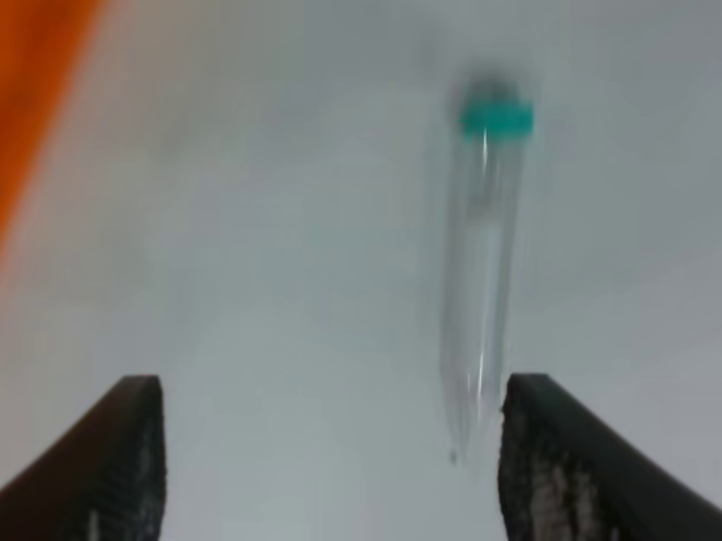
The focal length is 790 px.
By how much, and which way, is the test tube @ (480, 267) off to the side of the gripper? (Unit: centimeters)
5.7 to the right
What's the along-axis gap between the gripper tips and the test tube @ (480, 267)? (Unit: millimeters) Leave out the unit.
127
